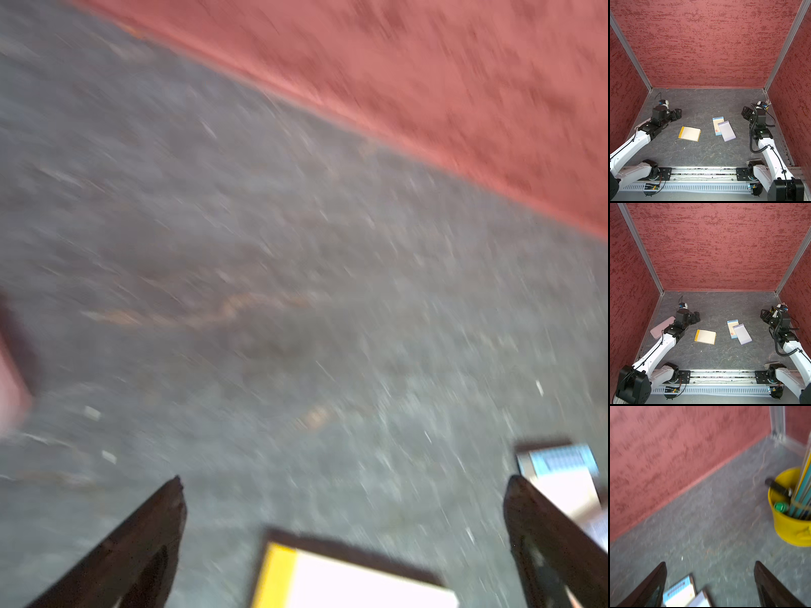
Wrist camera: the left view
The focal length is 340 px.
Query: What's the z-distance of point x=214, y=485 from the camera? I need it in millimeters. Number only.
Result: 246
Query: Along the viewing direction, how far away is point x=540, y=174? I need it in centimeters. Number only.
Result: 48.9
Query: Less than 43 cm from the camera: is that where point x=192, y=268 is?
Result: yes
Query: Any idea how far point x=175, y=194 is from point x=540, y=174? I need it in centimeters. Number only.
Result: 51.8
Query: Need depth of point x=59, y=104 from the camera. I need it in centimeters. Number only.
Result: 33.4
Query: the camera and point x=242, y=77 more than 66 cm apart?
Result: no
